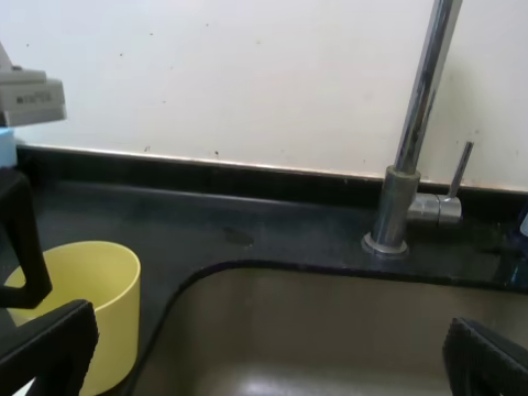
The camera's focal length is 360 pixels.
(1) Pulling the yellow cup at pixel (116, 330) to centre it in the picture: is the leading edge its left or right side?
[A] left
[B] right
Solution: B
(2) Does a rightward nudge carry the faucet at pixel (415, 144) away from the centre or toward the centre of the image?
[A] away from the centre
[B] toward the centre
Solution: A
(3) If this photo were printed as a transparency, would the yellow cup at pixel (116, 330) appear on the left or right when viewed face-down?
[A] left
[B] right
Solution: B
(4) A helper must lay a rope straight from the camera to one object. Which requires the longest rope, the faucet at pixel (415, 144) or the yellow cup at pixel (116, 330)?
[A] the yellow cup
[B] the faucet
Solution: B
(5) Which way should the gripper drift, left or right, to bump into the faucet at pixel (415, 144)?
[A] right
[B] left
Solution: A
